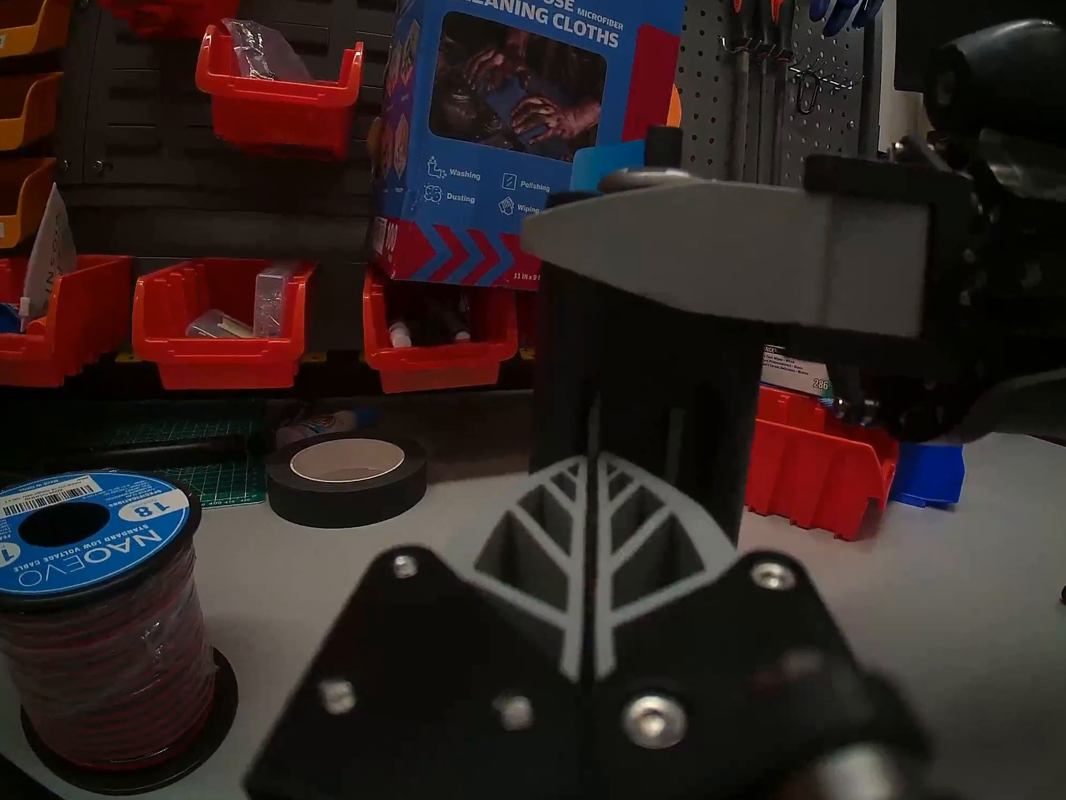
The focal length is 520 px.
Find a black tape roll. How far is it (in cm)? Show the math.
Location: (341, 478)
Edges: (267, 486), (426, 472)
Span in the image = sqrt((426 - 267)^2 + (486 - 472)^2) = 160 px
Actual span ≈ 10.5 cm
Distance = focal length * actual span / span in the image = 520 * 10.5 / 160 = 34.1 cm
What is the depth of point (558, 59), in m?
0.33
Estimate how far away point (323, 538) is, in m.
0.31
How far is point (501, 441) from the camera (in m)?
0.49
